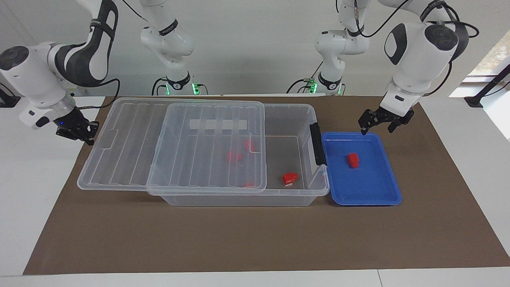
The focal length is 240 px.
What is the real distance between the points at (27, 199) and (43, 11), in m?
1.208
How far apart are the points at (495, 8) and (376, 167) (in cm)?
152.0
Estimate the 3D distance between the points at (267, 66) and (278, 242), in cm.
137.5
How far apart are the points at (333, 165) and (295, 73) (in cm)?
111.1
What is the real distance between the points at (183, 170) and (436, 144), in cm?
109.4
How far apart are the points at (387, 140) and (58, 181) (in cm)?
137.7
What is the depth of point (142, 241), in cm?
83.0
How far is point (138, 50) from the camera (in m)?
1.696
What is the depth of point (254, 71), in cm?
189.7
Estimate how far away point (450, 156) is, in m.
1.066
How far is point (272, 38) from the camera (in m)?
1.670
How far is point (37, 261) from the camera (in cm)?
78.7
